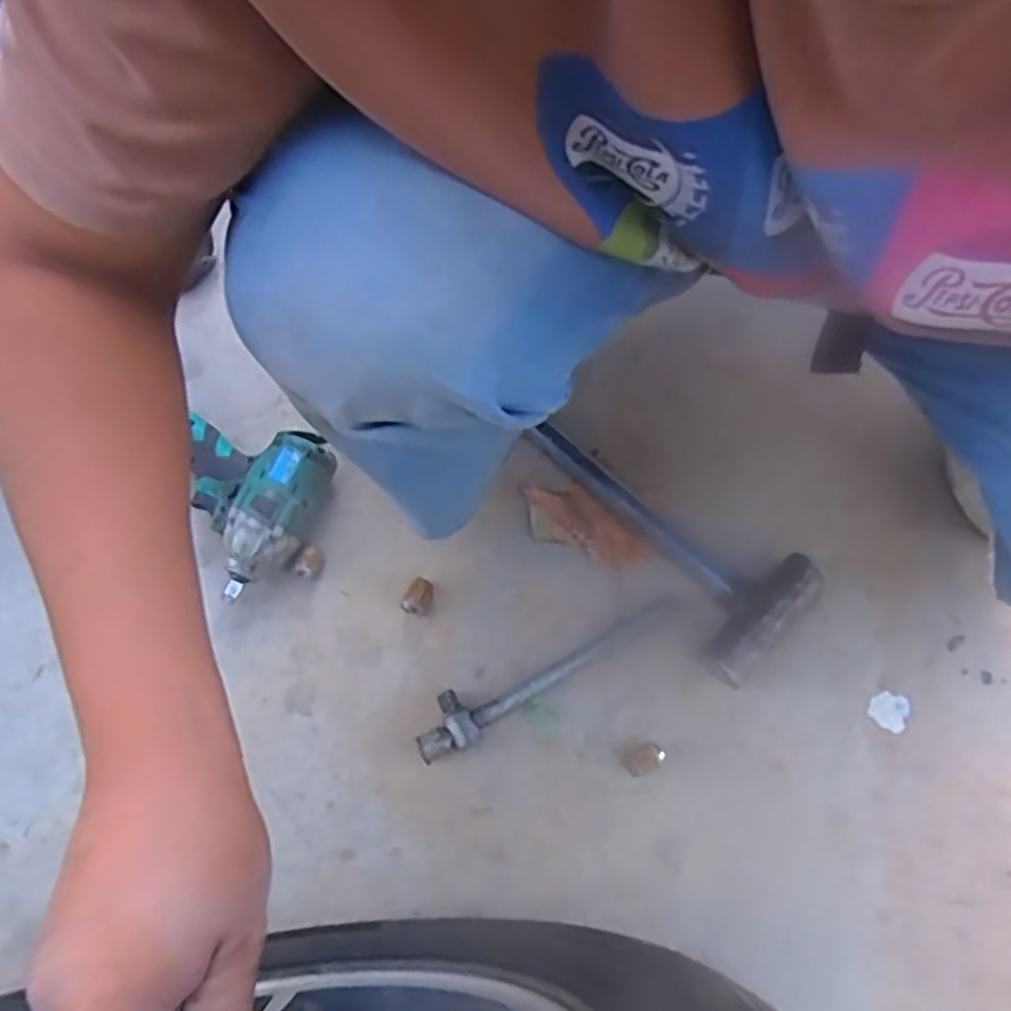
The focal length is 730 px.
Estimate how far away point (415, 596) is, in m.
0.618
